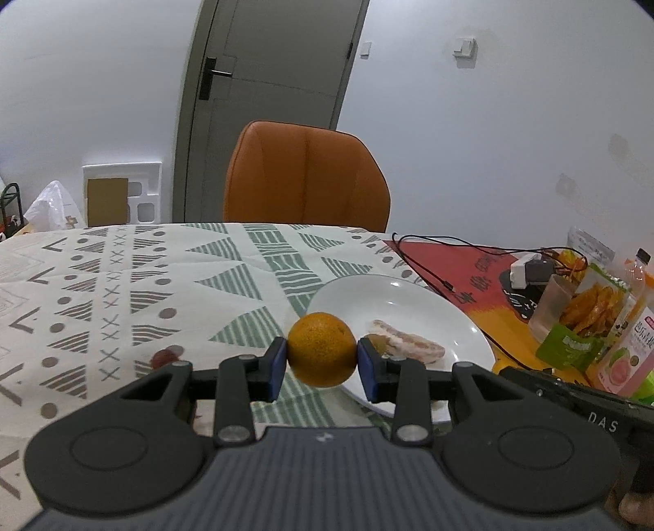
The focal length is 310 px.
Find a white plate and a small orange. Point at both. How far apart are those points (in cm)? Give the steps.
White plate: pixel (357, 299), depth ≈ 34.2 cm
Small orange: pixel (321, 354), depth ≈ 13.5 cm
Difference across the image ≈ 4.0 cm
Depth difference = 34.2 - 13.5 = 20.7 cm
Straight-line distance = sqrt(difference across the image^2 + depth difference^2) = sqrt(4.0^2 + 20.7^2) = 21.1 cm
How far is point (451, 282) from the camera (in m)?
0.503
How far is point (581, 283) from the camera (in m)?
0.308
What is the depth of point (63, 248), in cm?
31.6
